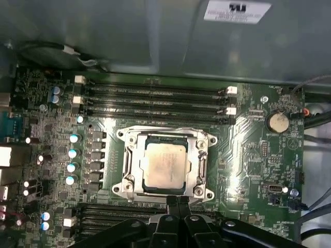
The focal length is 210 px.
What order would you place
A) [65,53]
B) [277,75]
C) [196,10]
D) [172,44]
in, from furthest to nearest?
1. [277,75]
2. [65,53]
3. [172,44]
4. [196,10]

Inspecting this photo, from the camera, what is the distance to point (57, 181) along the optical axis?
0.20m

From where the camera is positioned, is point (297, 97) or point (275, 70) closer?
point (275, 70)

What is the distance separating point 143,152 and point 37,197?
0.381 feet

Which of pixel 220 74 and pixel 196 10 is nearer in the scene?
pixel 196 10

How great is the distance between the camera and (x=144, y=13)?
4.45 inches

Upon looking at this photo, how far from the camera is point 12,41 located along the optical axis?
15.5cm

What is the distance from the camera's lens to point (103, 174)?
0.21 meters

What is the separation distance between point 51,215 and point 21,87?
5.25 inches

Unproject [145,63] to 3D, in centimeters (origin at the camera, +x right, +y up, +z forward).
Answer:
(-1.8, 5.9, 19.3)

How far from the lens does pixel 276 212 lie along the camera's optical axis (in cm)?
20.8

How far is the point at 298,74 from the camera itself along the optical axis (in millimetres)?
188

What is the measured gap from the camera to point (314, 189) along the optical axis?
8.81 inches

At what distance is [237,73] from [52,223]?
23.3cm

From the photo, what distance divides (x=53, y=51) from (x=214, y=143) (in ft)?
0.55

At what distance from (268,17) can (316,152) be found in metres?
0.19

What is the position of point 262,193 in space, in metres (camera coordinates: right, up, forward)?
(0.101, -0.068, 0.209)

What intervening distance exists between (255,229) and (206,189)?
0.351 ft

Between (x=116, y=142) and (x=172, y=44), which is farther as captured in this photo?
(x=116, y=142)

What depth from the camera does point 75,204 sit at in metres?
0.20

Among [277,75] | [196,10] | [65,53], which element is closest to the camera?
[196,10]

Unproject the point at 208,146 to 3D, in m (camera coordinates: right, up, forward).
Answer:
(0.044, -0.020, 0.206)

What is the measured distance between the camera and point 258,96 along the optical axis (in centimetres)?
21.5
